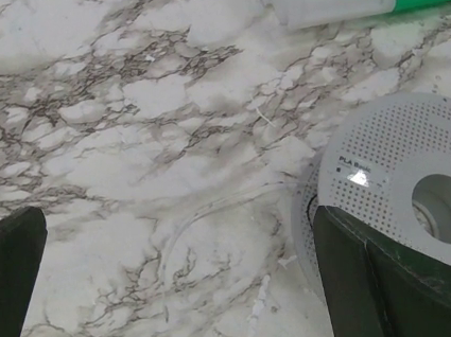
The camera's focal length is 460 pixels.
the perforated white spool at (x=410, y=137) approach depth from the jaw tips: 0.162 m
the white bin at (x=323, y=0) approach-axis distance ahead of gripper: 0.318 m
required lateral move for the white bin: Right
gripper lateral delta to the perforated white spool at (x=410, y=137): Right: 0.171 m
